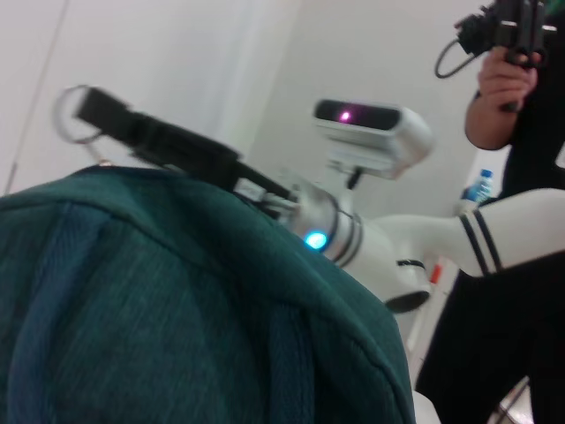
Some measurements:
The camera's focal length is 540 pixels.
The camera's distance to the surface at [424, 34] comes out to 1.55 metres.
By my estimate, the surface at [303, 54] is 1.56 metres from the camera.
The distance of the surface at [270, 96] from the surface at [37, 169] is about 1.00 metres.
